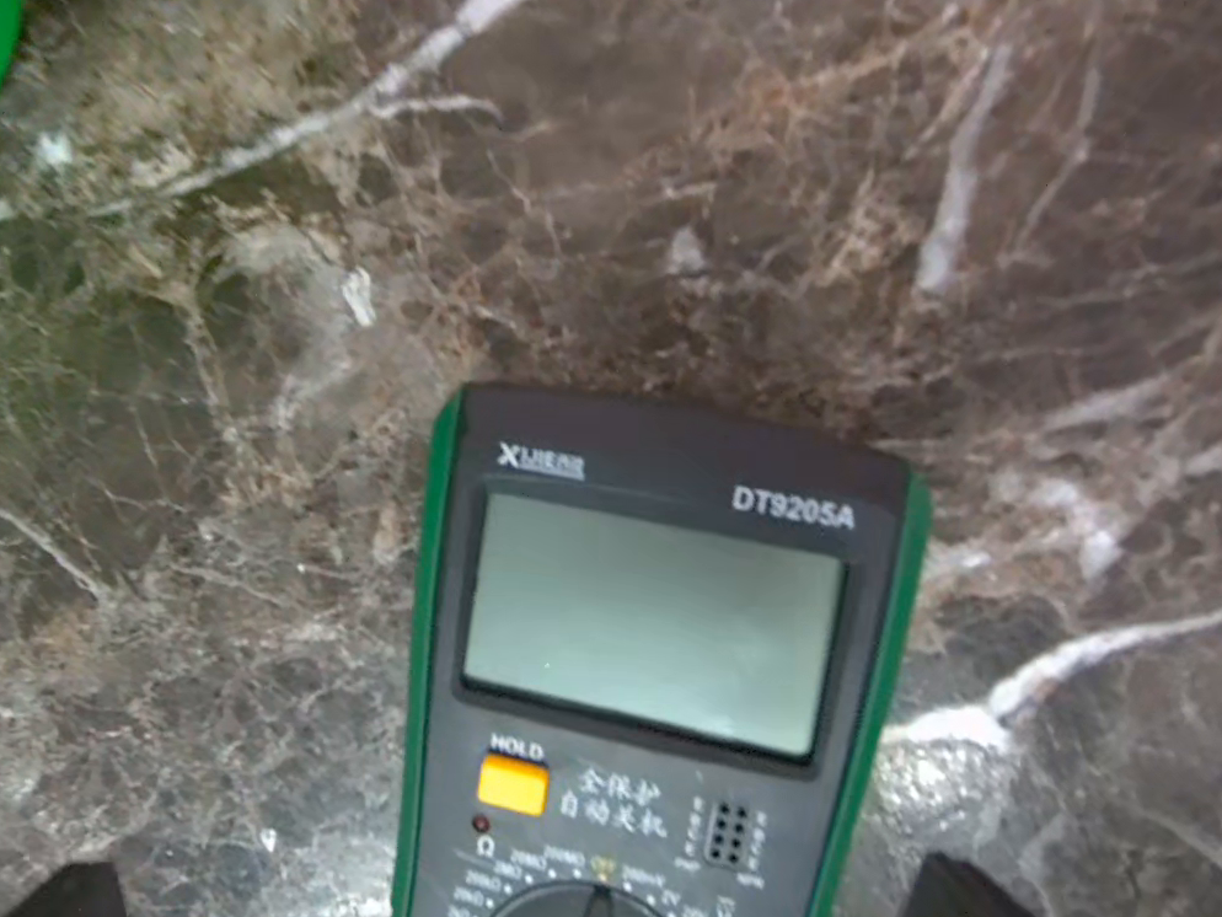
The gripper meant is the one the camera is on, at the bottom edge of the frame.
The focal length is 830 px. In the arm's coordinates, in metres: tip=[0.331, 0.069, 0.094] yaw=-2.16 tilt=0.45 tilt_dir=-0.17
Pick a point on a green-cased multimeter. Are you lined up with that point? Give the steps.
Green-cased multimeter: pixel (646, 712)
Where the gripper would land: (574, 725)
Gap right in the image ≈ 0.012 m
Gap up in the image ≈ 0.003 m
Image right, in the arm's axes = (cos(yaw), sin(yaw)) = (cos(-2.16), sin(-2.16)) = (-0.556, -0.831)
Image up, in the arm's axes = (-sin(yaw), cos(yaw)) = (0.831, -0.556)
Move = gap right × image right + gap up × image up = 0.012 × (-0.556, -0.831) + 0.003 × (0.831, -0.556) = (-0.004, -0.012) m
Target = tip + move = (0.331, 0.069) + (-0.004, -0.012) = (0.327, 0.057) m
Length of the move = √((-0.004)² + (-0.012)²) = 0.013 m
Lined up (within 0.02 m)? 0.013 < 0.02, so yes
